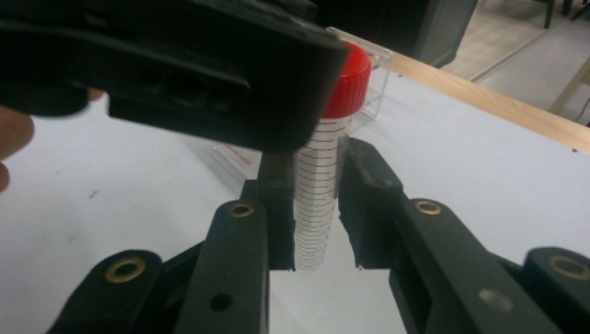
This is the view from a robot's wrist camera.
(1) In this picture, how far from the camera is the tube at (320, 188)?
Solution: That's 8.8 centimeters.
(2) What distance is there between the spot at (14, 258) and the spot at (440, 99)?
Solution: Around 41.6 centimeters.
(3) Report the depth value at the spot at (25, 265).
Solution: Roughly 19.5 centimeters from the viewpoint.
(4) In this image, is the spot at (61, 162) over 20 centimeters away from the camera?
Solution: Yes
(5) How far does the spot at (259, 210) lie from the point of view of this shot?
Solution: Looks like 7.3 centimeters.
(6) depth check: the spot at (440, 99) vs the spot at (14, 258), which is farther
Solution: The spot at (440, 99).
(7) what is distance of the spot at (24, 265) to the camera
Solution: The camera is 19.5 centimeters from the spot at (24, 265).
